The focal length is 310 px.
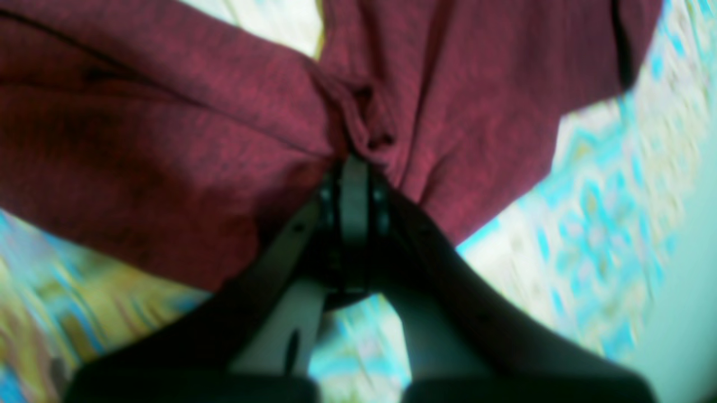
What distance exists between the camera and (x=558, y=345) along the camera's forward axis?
50mm

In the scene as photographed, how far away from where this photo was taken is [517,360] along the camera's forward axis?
1.85 inches

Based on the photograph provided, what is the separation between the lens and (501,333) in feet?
0.17

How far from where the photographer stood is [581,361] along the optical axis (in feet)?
0.15

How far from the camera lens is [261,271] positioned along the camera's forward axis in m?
0.07

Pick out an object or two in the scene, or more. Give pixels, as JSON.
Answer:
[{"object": "t-shirt", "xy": [168, 140]}]
